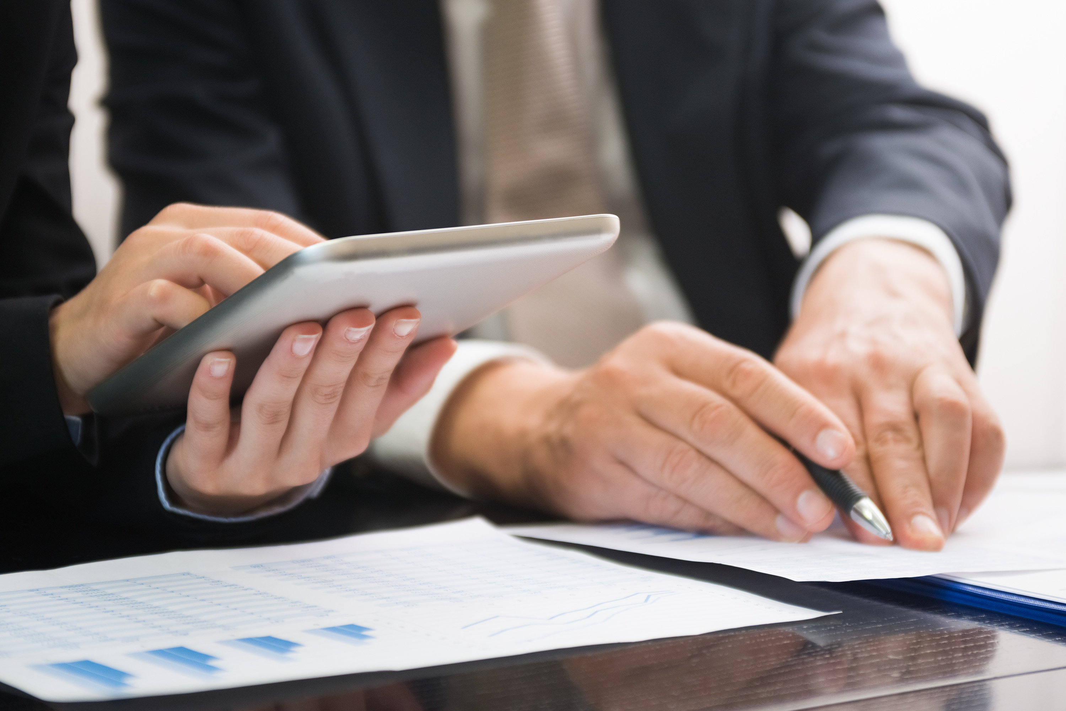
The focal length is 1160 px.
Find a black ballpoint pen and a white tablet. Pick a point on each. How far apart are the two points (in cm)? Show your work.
Black ballpoint pen: pixel (849, 498), depth ≈ 50.6 cm
White tablet: pixel (369, 282), depth ≈ 41.5 cm
Gap across the image ≈ 21.5 cm
Depth gap = 50.6 - 41.5 = 9.1 cm
Distance = √(gap across the image² + depth gap²) = √(21.5² + 9.1²) = 23.3 cm
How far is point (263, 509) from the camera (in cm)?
57.0
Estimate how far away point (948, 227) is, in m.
0.72
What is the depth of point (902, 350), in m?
0.59
